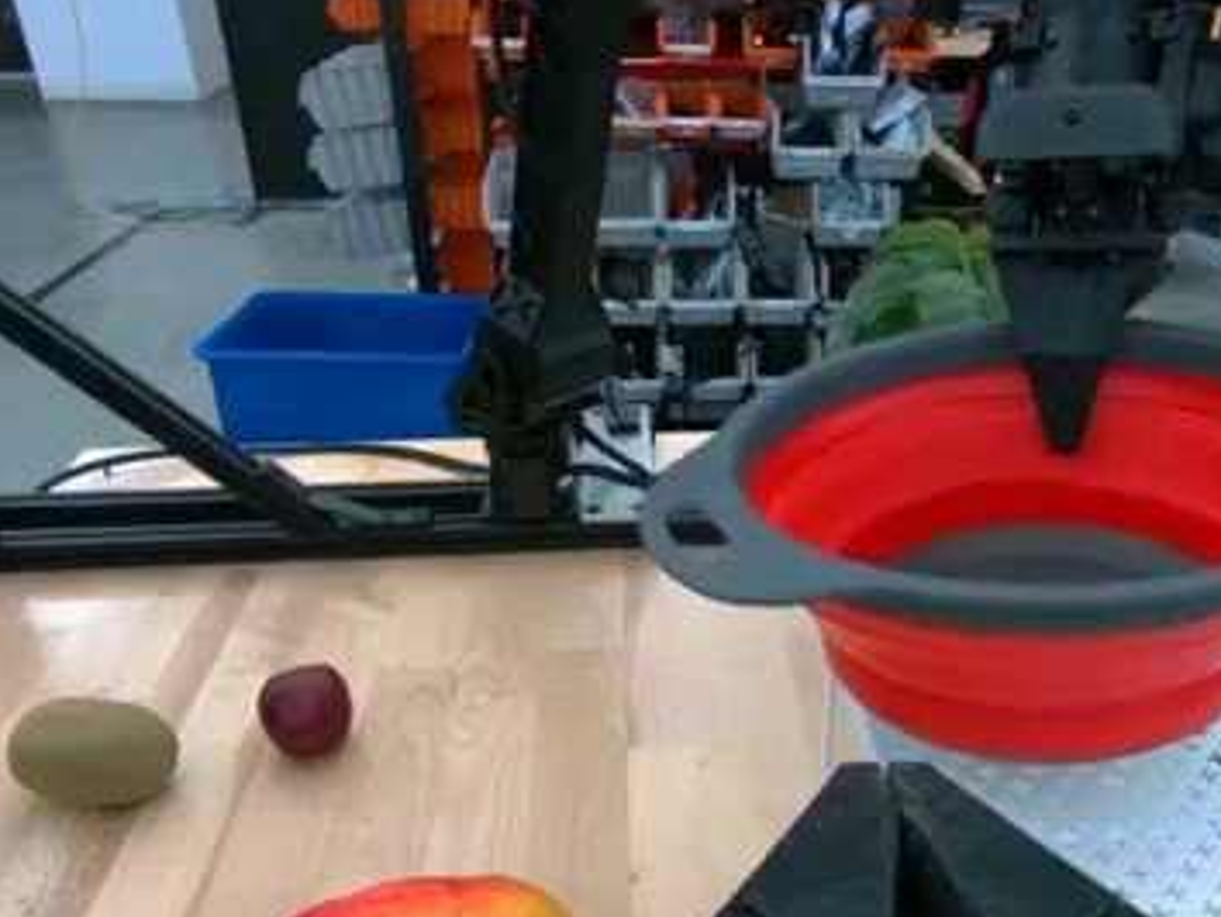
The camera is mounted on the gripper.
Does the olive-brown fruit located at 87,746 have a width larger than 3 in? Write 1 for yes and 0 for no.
0

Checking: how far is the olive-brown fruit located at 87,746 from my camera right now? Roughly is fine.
20 in

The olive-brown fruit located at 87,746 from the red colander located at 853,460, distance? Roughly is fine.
15 in

